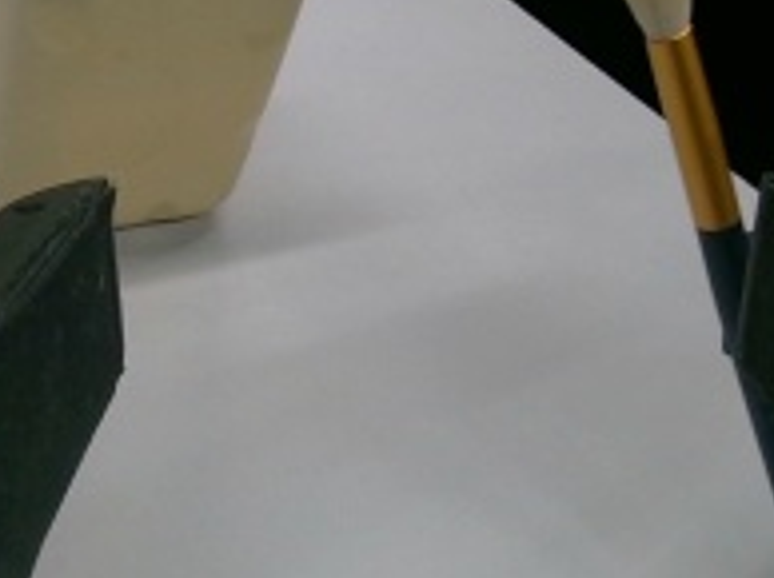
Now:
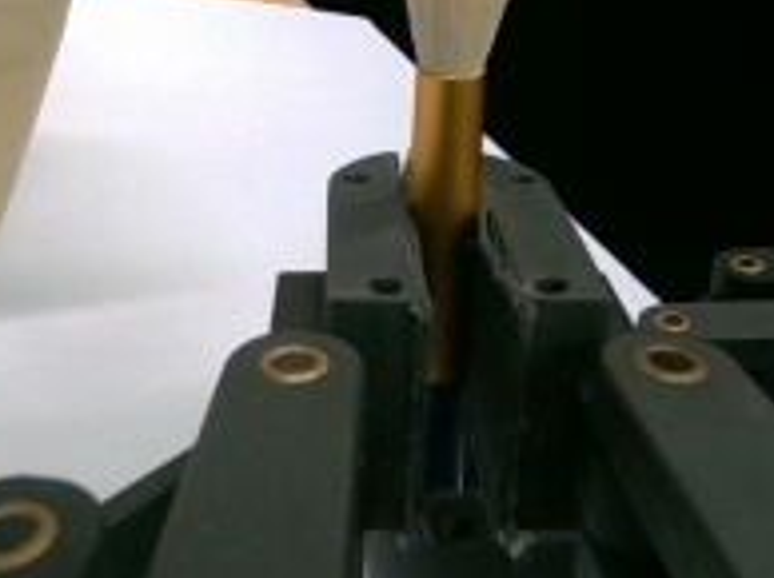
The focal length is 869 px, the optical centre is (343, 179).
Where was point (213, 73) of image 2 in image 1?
[350, 30]
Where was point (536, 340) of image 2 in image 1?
moved
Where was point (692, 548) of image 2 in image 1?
on the gripper
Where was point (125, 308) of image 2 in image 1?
[343, 244]
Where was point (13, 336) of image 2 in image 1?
[266, 273]
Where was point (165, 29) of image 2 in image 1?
out of view
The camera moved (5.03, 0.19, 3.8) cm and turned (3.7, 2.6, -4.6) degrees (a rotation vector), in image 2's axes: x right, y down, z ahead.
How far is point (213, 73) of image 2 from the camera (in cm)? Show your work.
In image 1: (350, 30)
Lens distortion: small
Without the rotation = (350, 30) rotated by (-3.7, -2.6, 4.6) degrees = (320, 87)
Disparity in x = 320 − 213 = 107 px
Pixels from centre = 320 − 343 = -23 px
Depth = (focal length × move right − pixels from centre × move ahead) ÷ disparity = (869 × 5.03 − (-23) × 3.8) ÷ 107 = (4371.07 − (-87.4)) ÷ 107 = 4458.47 ÷ 107 = 41.7 cm
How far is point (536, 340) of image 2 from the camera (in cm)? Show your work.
In image 1: it moved, so can't triangulate
Depth by eye ≈ 7.9 cm
